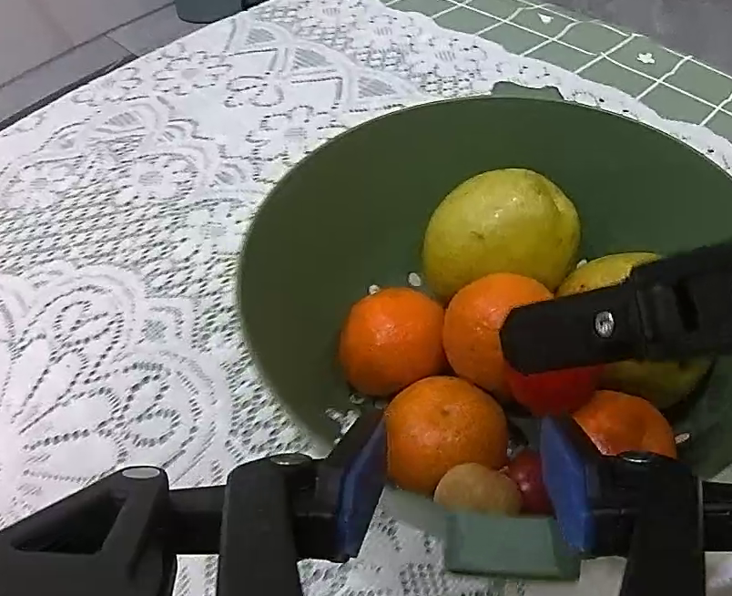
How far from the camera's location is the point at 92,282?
13.87 inches

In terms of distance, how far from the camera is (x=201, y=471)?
0.270m

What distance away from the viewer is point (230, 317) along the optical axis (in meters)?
0.326

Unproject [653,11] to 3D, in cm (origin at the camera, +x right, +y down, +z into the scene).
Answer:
(69.6, -71.2, 146.7)

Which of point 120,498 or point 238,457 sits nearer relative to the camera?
point 120,498

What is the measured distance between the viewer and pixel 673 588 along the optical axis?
0.213 ft

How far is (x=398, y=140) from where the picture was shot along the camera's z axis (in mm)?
288

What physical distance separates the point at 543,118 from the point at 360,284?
0.110 meters

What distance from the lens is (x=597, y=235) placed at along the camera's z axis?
0.300 meters

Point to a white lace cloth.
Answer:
[32, 298]

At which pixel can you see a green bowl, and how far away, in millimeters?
(314, 243), 269 millimeters

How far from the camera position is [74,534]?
86 millimetres

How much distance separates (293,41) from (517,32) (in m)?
0.182

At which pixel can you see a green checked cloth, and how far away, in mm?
[642,61], 467 mm

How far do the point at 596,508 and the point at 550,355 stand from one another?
7.9cm

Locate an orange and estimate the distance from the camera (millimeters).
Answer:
(446,435), 215 millimeters

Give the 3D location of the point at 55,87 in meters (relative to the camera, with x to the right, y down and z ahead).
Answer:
(-0.749, -0.479, 1.435)

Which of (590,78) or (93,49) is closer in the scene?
(590,78)

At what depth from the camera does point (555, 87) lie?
44.3cm

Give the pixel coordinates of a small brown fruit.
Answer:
(478, 491)

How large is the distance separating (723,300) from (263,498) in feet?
0.272

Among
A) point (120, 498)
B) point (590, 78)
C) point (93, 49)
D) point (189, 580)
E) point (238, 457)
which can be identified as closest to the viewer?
point (120, 498)
